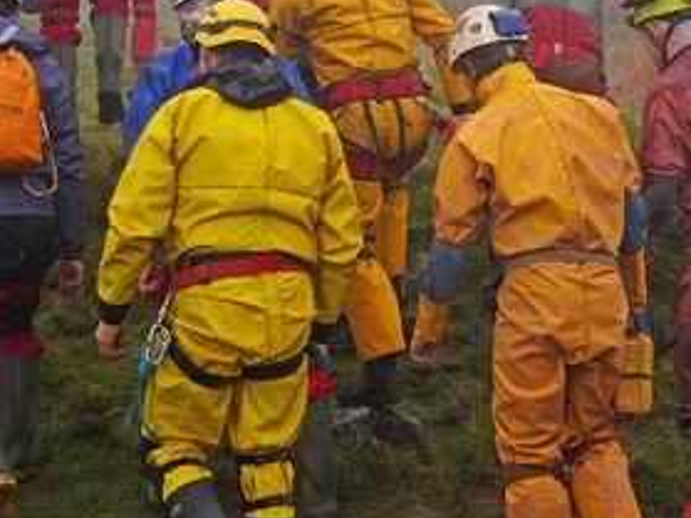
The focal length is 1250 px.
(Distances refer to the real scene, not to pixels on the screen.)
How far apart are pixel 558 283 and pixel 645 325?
1084 mm

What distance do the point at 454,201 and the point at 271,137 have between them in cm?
88

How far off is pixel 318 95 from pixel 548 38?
1689 millimetres

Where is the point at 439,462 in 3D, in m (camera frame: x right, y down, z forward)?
(0.49, 1.04, 6.45)

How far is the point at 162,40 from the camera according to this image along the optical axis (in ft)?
46.5

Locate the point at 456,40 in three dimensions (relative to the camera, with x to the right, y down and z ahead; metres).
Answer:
(0.50, -0.98, 5.63)

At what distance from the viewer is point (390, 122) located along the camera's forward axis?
21.6ft

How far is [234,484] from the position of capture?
20.4 ft

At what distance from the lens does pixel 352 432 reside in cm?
659

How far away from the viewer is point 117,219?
4751 millimetres

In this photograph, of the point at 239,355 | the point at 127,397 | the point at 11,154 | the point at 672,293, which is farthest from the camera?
the point at 672,293

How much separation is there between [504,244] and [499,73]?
33.2 inches

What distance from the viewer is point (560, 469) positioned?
234 inches

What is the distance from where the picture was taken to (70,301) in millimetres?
7823

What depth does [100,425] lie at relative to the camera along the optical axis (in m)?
6.68

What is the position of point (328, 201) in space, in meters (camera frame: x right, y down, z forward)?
(-0.06, -0.22, 4.94)

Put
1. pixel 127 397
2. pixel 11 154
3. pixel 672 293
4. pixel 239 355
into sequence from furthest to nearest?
1. pixel 672 293
2. pixel 127 397
3. pixel 11 154
4. pixel 239 355

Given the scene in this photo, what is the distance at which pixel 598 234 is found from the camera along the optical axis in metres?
5.01

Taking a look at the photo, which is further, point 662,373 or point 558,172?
point 662,373

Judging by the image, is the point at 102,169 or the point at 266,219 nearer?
the point at 266,219

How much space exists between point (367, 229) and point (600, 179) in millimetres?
1920

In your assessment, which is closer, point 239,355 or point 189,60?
point 239,355

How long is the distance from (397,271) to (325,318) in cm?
213
